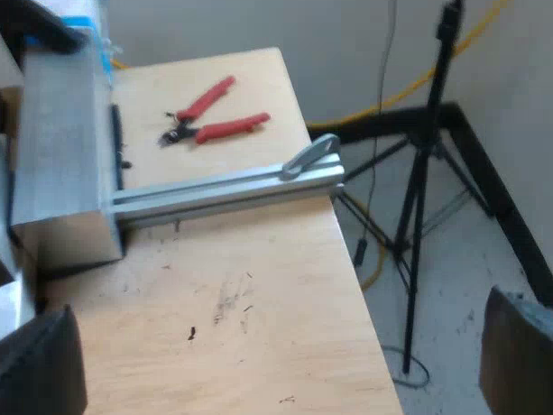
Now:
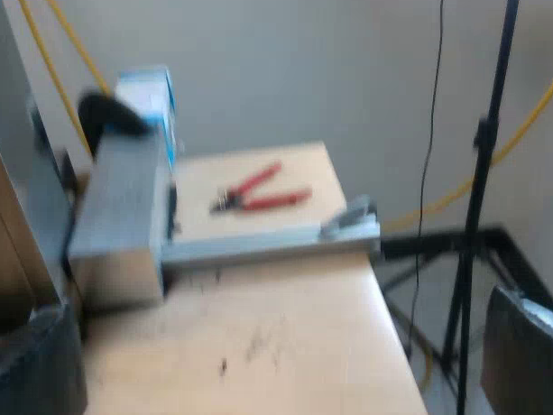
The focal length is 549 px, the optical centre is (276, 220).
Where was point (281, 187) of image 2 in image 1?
[236, 109]
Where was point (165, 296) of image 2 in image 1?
[124, 253]
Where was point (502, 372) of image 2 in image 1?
on the gripper
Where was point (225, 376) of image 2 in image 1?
[195, 343]
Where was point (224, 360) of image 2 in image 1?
[192, 325]
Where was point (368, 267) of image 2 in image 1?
[331, 209]
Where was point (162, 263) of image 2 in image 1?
[116, 217]
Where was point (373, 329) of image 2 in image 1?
[340, 282]
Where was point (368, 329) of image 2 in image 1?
[335, 282]
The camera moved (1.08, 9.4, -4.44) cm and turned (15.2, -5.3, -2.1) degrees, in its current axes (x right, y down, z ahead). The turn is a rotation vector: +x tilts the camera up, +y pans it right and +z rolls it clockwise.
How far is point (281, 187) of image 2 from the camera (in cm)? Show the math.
Same point in image 1: (236, 109)
Lens distortion: small
With the camera's turn undone = (236, 109) rotated by (-15.2, 5.3, 2.1) degrees = (289, 256)
Parallax in y = 256 − 187 = 69 px
Pixels from centre = 256 − 220 = 36 px
Depth = (focal length × move down − pixels from centre × move ahead) ÷ parallax = (549 × 9.4 − 36 × (-4.44)) ÷ 69 = (5160.6 − (-159.84)) ÷ 69 = 5320.44 ÷ 69 = 77.1 cm
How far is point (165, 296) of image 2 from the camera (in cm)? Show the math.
Same point in image 1: (124, 253)
Lens distortion: small
With the camera's turn undone = (124, 253) rotated by (-15.2, 5.3, 2.1) degrees = (168, 398)
Parallax in y = 398 − 296 = 102 px
Pixels from centre = 398 − 220 = 178 px
Depth = (focal length × move down − pixels from centre × move ahead) ÷ parallax = (549 × 9.4 − 178 × (-4.44)) ÷ 102 = (5160.6 − (-790.32)) ÷ 102 = 5950.92 ÷ 102 = 58.3 cm
